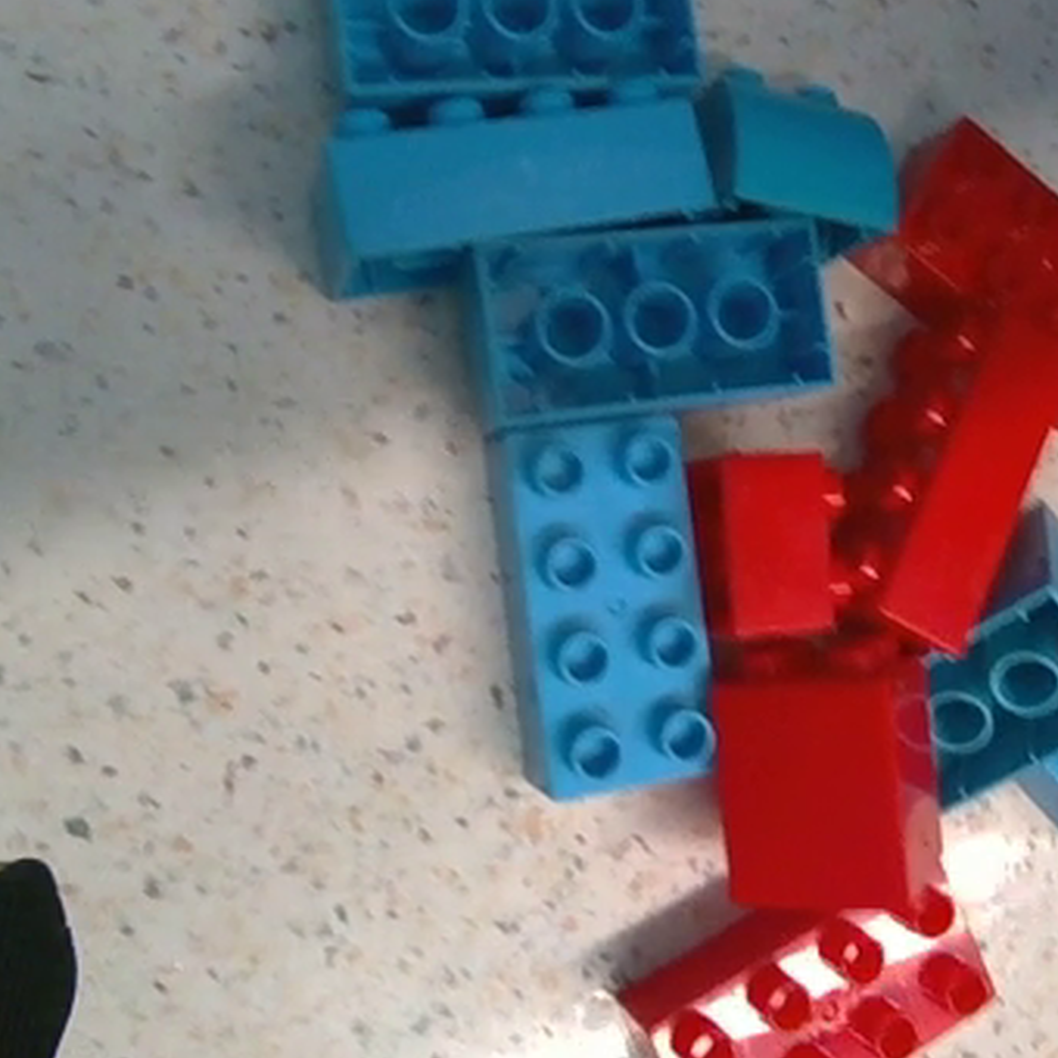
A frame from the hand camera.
Query: With the light blue brick at (664,315) as the fixed target, is the red lego at (788,1012) moved down or up in the image?
Result: up
Query: If the fingers spread to 5 cm, is the light blue brick at (664,315) narrow enough for them?
Result: yes
